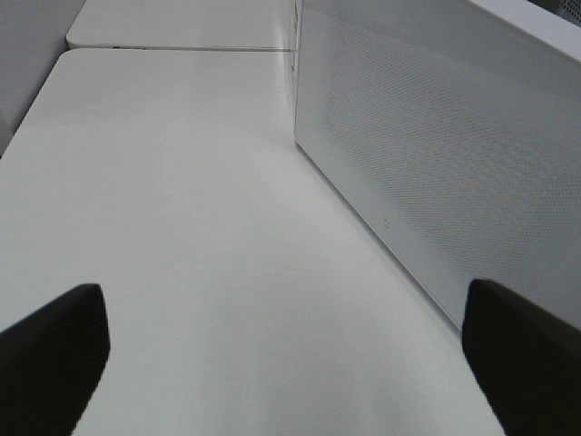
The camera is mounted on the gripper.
Seen from the camera, pixel (123, 384) lies at a depth of 34.6 cm.
Seen from the camera, pixel (537, 273) lies at a depth of 28.1 cm.
Seen from the camera, pixel (308, 317) lies at a depth of 38.5 cm.
